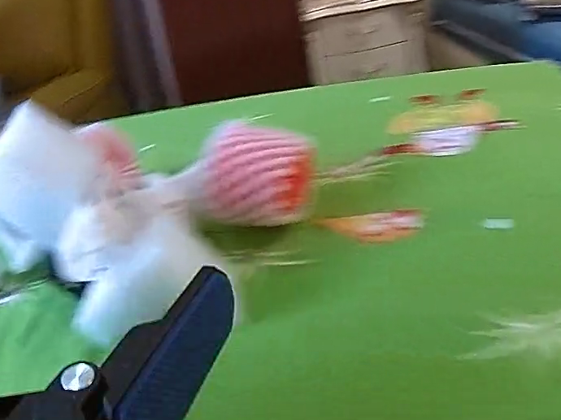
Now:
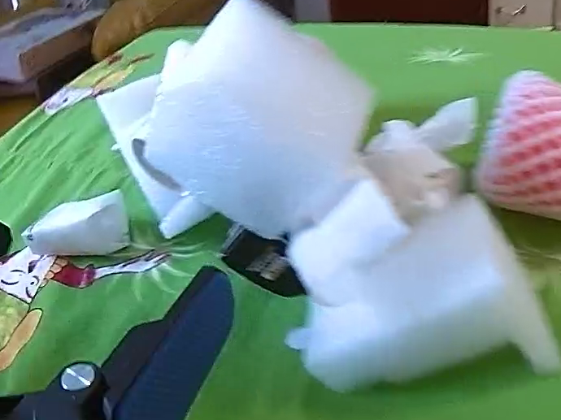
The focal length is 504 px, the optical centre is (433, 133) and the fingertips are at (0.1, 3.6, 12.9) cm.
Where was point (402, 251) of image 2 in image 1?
[120, 260]
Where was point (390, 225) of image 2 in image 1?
[105, 244]
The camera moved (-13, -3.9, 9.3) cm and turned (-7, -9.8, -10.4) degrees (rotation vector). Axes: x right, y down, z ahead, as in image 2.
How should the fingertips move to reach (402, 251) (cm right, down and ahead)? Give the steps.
In image 1: (120, 260)
Lens distortion: too large to triangulate
Estimated depth ≈ 18.7 cm
Right of the camera = (x - centre x) · depth / focal length = (402 - 433) · 18.7 / 504 = -1.2 cm
Down from the camera = (y - centre y) · depth / focal length = (251 - 133) · 18.7 / 504 = 4.4 cm
Offset = (right, down, depth) - fingertips = (-1.2, 4.4, 18.7) - (0.1, 3.6, 12.9) = (-1.3, 0.8, 5.8) cm
Between the fingers? no
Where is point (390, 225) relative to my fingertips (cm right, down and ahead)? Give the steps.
In image 1: (105, 244)
Lens distortion: too large to triangulate
Estimated depth ≈ 15.4 cm
Right of the camera = (x - centre x) · depth / focal length = (390 - 433) · 15.4 / 504 = -1.3 cm
Down from the camera = (y - centre y) · depth / focal length = (225 - 133) · 15.4 / 504 = 2.8 cm
Offset = (right, down, depth) - fingertips = (-1.3, 2.8, 15.4) - (0.1, 3.6, 12.9) = (-1.4, -0.8, 2.5) cm
Between the fingers? no
